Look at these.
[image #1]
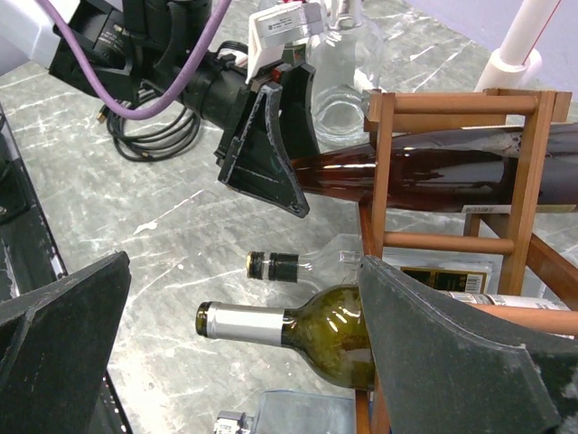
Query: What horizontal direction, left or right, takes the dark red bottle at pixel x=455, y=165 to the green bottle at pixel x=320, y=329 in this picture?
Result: left
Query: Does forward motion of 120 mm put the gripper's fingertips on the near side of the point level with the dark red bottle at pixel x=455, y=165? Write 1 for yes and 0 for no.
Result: 1
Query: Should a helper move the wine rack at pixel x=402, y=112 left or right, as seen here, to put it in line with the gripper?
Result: left
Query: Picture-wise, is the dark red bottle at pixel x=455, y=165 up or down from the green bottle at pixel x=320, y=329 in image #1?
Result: up
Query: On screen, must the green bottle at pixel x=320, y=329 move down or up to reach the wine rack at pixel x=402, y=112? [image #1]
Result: up
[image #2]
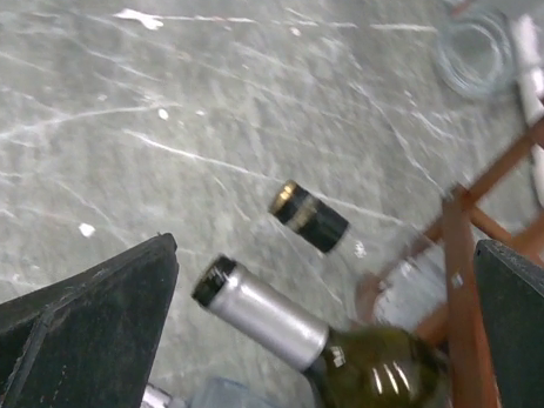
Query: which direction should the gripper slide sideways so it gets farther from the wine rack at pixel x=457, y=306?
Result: left
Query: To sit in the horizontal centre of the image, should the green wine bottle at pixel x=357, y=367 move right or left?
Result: left
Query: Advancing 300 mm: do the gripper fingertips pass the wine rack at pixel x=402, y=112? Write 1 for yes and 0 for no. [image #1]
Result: 1
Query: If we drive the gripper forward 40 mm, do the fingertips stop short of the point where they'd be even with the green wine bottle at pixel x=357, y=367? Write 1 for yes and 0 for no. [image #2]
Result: 0
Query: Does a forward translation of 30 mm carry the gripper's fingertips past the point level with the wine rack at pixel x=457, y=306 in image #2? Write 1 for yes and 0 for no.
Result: 0
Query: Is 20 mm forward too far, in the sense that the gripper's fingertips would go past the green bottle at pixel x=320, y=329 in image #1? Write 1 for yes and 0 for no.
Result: 0
